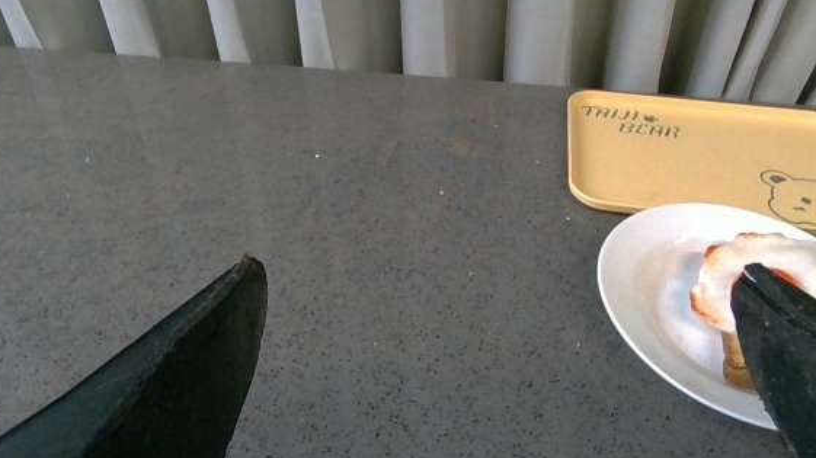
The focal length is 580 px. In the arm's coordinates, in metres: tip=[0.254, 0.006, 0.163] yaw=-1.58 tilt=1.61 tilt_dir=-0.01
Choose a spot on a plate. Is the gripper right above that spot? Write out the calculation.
Plate: at (653, 287)
Going straight down, the gripper lands: below the picture
Error right in the picture ≈ 0.152 m
Error up in the picture ≈ 0.249 m
Picture right, in the arm's axes = (cos(yaw), sin(yaw)) = (cos(-1.58), sin(-1.58)) = (-0.009, -1.000)
Picture up, in the arm's axes = (-sin(yaw), cos(yaw)) = (1.000, -0.009)
Move = error right * picture right + error up * picture up = 0.152 * (-0.009, -1.000) + 0.249 * (1.000, -0.009) = (0.248, -0.154) m
Goal = tip + move = (0.254, 0.006) + (0.248, -0.154) = (0.502, -0.148) m
Distance to move = sqrt(0.248^2 + (-0.154)^2) = 0.292 m
Lined up (within 0.02 m)? 0.292 >= 0.02, so no
